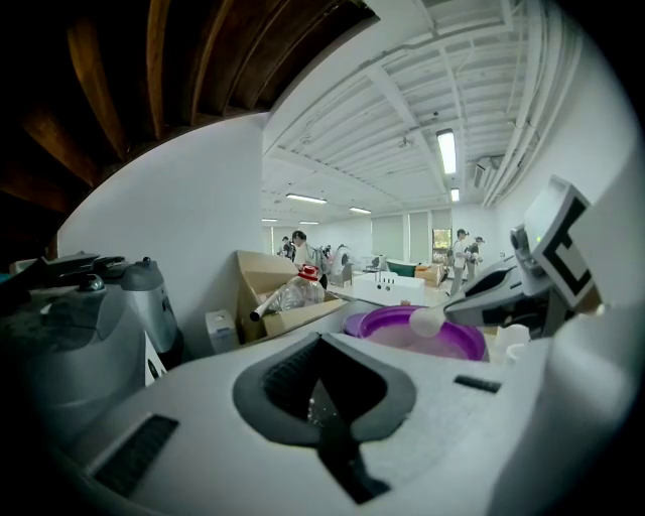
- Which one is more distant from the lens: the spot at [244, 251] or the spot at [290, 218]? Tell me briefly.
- The more distant is the spot at [290, 218].
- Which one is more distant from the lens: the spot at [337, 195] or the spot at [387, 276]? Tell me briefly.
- The more distant is the spot at [337, 195].
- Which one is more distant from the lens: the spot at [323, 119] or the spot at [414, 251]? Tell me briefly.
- The more distant is the spot at [414, 251].
